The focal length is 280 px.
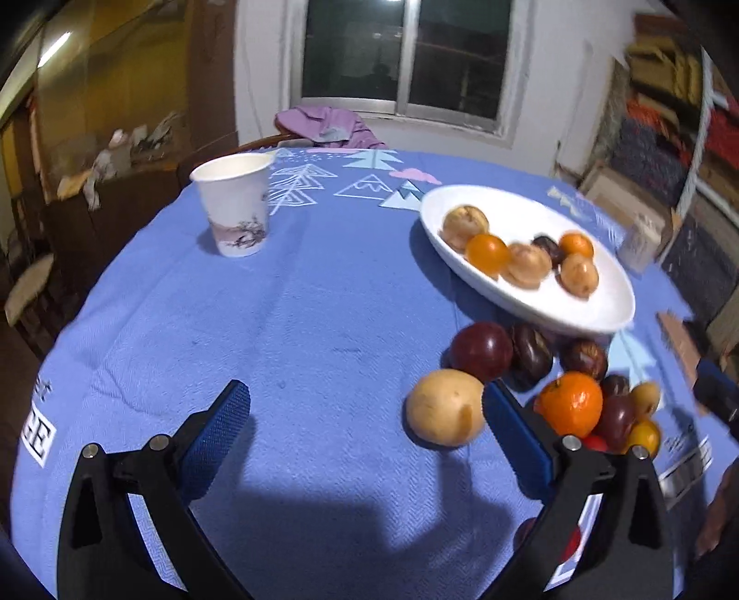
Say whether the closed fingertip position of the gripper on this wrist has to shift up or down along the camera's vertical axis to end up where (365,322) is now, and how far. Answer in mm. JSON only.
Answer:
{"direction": "up", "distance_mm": 22}

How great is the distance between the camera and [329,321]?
0.198 m

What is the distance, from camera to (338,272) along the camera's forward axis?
9.33 inches

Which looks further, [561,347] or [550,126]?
[550,126]

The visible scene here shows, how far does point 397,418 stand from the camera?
0.150m

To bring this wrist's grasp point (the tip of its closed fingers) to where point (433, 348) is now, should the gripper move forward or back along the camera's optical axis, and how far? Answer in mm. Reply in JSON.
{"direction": "forward", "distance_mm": 57}

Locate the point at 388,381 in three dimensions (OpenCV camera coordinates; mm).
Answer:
(14, 46, 167)

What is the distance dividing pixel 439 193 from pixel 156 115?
4.610 feet

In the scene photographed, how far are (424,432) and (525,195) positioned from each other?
0.493 meters

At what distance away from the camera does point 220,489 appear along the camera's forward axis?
10.7 centimetres

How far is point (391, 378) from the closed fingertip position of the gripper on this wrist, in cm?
4.2

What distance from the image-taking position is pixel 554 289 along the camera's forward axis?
234 mm

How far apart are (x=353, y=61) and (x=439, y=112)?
0.512 m

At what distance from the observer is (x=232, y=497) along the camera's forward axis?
0.106 metres

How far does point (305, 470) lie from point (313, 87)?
156.3cm

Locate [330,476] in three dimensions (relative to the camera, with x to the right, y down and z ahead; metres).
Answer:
(-0.017, 0.086, 0.123)

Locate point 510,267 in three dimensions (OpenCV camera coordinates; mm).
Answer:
(126, -32, 223)

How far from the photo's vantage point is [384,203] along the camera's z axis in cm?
34.3

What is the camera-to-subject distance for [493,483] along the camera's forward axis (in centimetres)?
12.1

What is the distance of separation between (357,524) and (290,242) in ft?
0.791

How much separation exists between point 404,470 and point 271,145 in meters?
1.141

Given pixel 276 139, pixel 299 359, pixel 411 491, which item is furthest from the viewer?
pixel 276 139

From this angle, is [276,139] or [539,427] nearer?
[539,427]

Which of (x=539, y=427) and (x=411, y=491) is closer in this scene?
(x=539, y=427)

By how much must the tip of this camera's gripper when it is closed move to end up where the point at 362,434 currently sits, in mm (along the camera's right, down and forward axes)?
(-1, 35, 11)

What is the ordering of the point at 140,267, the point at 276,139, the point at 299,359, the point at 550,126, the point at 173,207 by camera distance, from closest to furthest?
the point at 299,359, the point at 140,267, the point at 173,207, the point at 276,139, the point at 550,126

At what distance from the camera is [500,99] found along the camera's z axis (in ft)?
3.523
